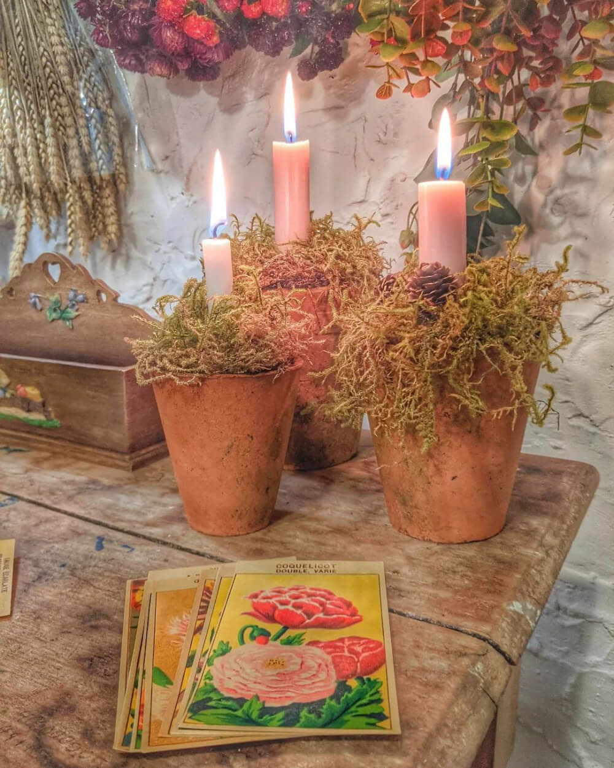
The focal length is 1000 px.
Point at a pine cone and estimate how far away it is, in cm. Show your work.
Location: (431, 283)
Edge pixels: (407, 289), (455, 279)
Span in the image = sqrt((455 - 407)^2 + (289 - 279)^2) = 49 px
Actual span ≈ 2.6 cm
Distance = focal length * actual span / span in the image = 1000 * 2.6 / 49 = 53.1 cm
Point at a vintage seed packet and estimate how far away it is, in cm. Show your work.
Location: (298, 654)
Edge pixels: (182, 704), (387, 618)
Span in the image = sqrt((387 - 182)^2 + (704 - 618)^2) = 222 px
Actual span ≈ 10.2 cm
Distance = focal length * actual span / span in the image = 1000 * 10.2 / 222 = 45.9 cm
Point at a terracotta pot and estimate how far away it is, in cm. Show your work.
Location: (454, 467)
Edge pixels: (402, 532), (539, 366)
Span in the image = sqrt((539 - 402)^2 + (532 - 366)^2) = 215 px
Actual span ≈ 11.8 cm
Distance = focal length * actual span / span in the image = 1000 * 11.8 / 215 = 54.9 cm
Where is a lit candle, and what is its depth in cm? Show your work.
Location: (290, 177)
Edge pixels: (288, 72), (291, 239)
Span in the image = sqrt((291 - 288)^2 + (239 - 72)^2) = 167 px
Actual span ≈ 10.7 cm
Distance = focal length * actual span / span in the image = 1000 * 10.7 / 167 = 64.1 cm
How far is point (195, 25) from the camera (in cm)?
74.9
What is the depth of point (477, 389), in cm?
52.3
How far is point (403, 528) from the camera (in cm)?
57.4
